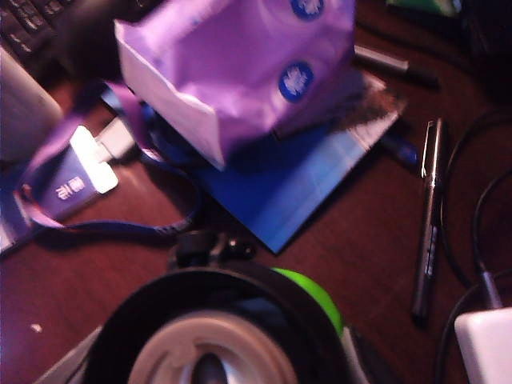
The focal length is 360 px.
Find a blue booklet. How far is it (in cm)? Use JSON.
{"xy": [300, 188], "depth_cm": 25.2}
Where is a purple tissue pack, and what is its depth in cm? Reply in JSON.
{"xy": [241, 67], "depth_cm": 21.7}
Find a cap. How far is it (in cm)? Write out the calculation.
Location: (214, 337)
Endpoints: (142, 347), (281, 347)
Span in the image = 281 - 142 = 139 px
True span ≈ 3.2 cm
Distance = focal length · true span / span in the image = 360 · 3.2 / 139 = 8.3 cm
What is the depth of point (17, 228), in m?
0.270
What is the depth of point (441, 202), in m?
0.242
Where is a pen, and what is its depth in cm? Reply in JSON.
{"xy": [426, 232], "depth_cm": 23.3}
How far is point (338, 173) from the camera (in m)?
0.252
